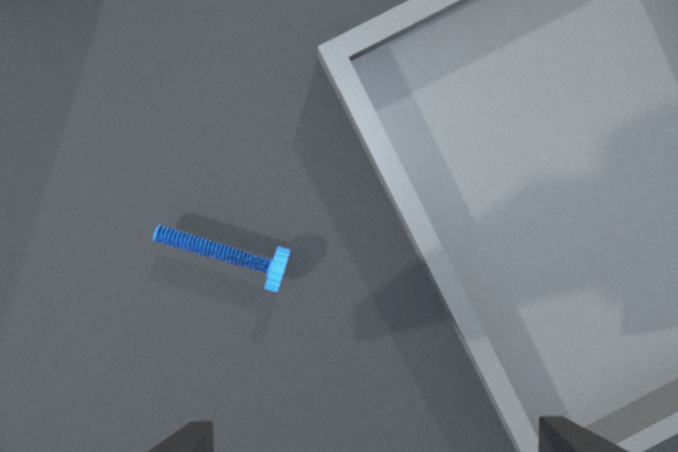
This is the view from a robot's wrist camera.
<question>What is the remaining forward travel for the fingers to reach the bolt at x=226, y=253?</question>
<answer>Still 3.4 centimeters.</answer>
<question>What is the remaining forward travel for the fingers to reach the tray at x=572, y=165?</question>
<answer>Still 4.4 centimeters.</answer>
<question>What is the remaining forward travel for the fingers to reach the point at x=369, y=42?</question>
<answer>Still 2.6 centimeters.</answer>
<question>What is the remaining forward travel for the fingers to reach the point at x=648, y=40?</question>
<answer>Still 4.4 centimeters.</answer>
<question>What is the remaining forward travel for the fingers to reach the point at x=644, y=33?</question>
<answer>Still 4.4 centimeters.</answer>
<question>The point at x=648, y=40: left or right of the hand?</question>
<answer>Easy: right.</answer>
